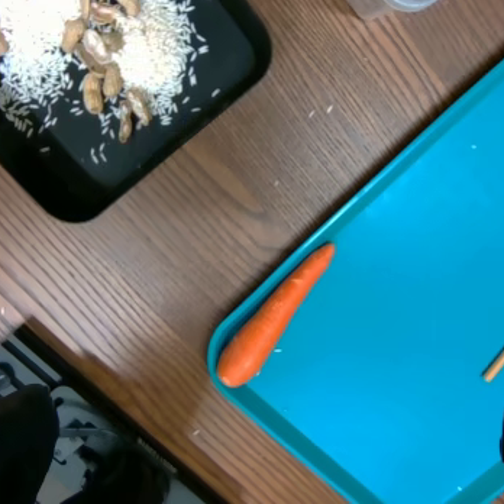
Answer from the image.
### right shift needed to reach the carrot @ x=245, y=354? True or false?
false

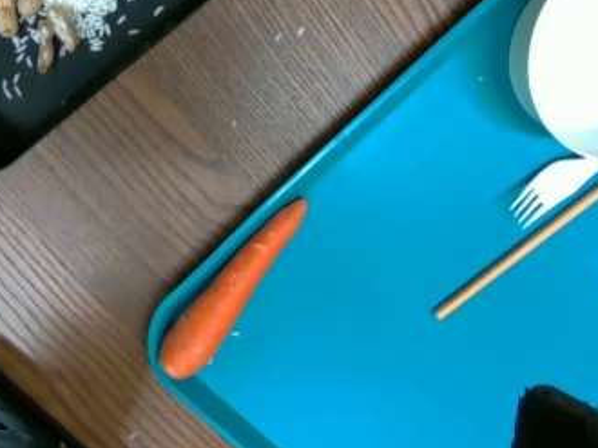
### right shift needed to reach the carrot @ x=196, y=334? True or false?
false

